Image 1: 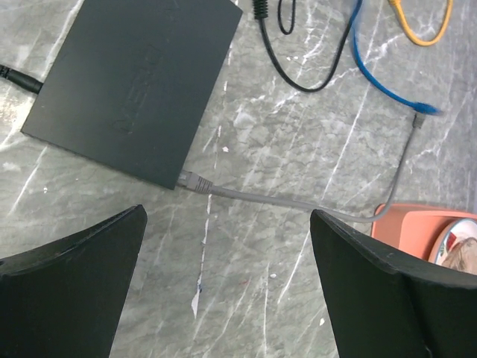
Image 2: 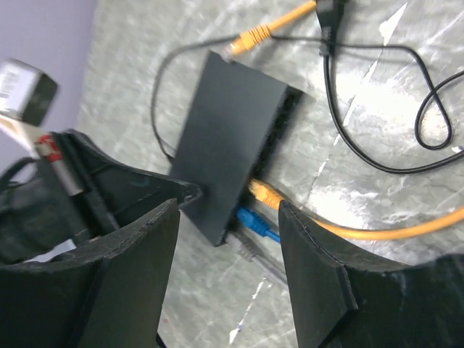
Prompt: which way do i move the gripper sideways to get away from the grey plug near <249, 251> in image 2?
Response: Left

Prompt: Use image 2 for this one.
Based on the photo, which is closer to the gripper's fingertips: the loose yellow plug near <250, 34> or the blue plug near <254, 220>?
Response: The blue plug

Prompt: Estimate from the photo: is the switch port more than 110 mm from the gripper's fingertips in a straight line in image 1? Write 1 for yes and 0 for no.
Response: 0

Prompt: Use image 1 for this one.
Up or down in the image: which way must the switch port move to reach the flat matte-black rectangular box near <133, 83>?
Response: Up

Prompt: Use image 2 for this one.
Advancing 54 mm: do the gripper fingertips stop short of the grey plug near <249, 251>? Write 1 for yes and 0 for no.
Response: 0

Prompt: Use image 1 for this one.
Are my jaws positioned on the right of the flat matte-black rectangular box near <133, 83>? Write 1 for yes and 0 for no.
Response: 1

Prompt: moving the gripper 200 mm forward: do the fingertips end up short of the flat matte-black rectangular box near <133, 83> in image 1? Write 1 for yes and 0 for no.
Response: 0

